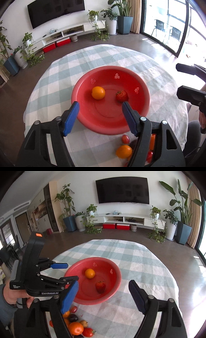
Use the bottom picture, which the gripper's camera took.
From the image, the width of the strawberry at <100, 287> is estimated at 3.4 centimetres.
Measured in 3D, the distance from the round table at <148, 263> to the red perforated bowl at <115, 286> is 22.2 centimetres.
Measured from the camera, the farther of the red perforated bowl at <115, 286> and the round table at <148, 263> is the round table.
